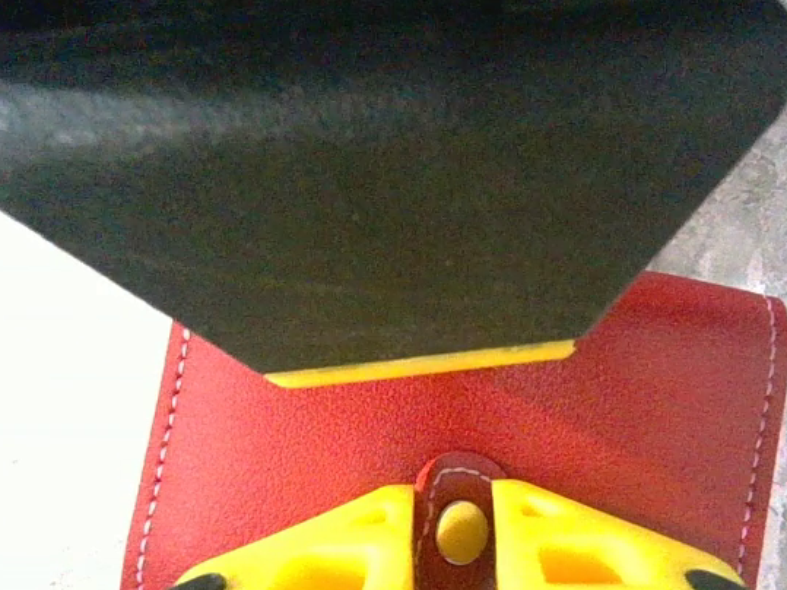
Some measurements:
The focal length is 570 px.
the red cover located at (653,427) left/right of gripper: right
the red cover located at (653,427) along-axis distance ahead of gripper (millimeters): 10
